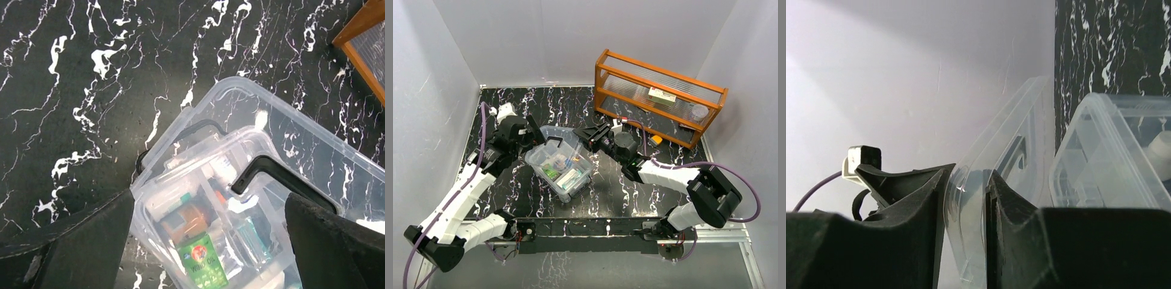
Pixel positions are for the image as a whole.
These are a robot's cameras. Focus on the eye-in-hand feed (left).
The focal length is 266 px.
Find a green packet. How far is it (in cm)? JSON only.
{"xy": [202, 263], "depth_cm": 26.0}
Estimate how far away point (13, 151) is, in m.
0.314
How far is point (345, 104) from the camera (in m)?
0.480
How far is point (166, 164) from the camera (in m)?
0.254
